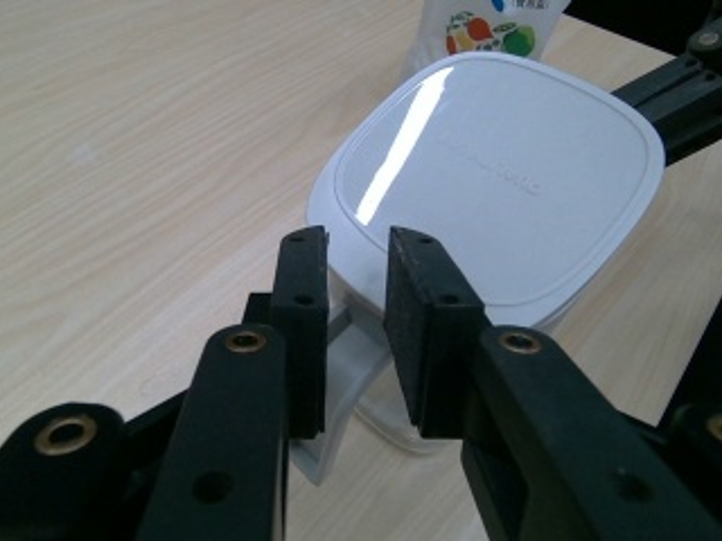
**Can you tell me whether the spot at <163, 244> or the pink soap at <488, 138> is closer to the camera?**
not in frame

